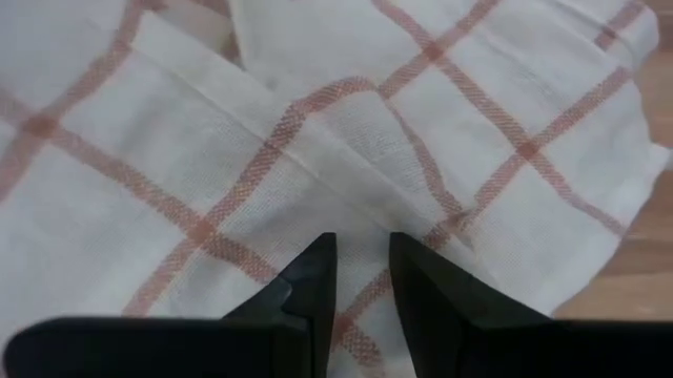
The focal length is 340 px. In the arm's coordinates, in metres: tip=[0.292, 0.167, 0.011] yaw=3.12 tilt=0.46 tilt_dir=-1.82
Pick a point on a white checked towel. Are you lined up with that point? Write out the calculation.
White checked towel: at (431, 119)
Going straight down, the gripper lands at: (363, 245)
Error right in the image ≈ 0.027 m
Error up in the image ≈ 0.046 m
Image right, in the arm's axes = (cos(yaw), sin(yaw)) = (cos(3.12), sin(3.12)) = (-1.000, 0.022)
Image up, in the arm's axes = (-sin(yaw), cos(yaw)) = (-0.022, -1.000)
Move = error right × image right + error up × image up = 0.027 × (-1.000, 0.022) + 0.046 × (-0.022, -1.000) = (-0.028, -0.045) m
New position = tip + move = (0.292, 0.167) + (-0.028, -0.045) = (0.264, 0.122) m
Distance to move = √((-0.028)² + (-0.045)²) = 0.053 m
Lined up (within 0.02 m)? 0.053 ≥ 0.02, so no
